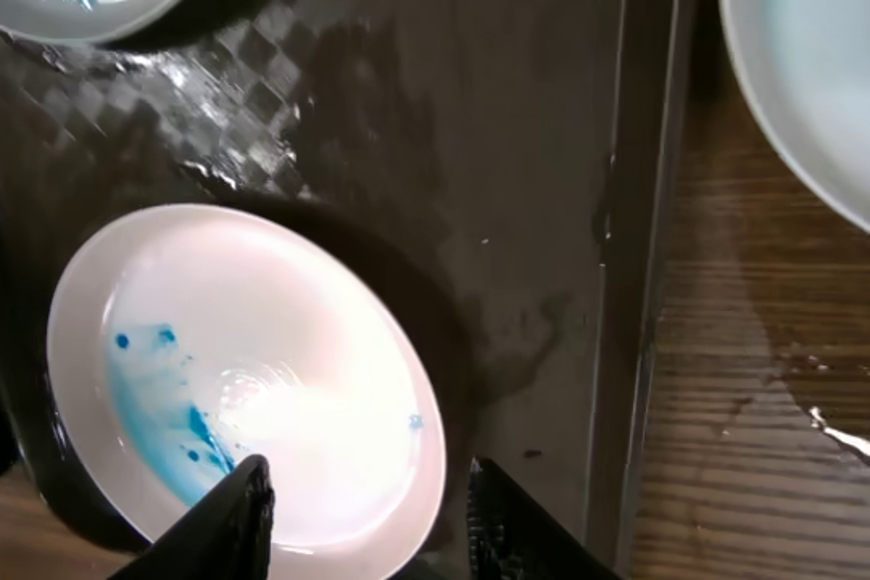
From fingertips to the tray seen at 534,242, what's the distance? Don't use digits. one hundred ten millimetres
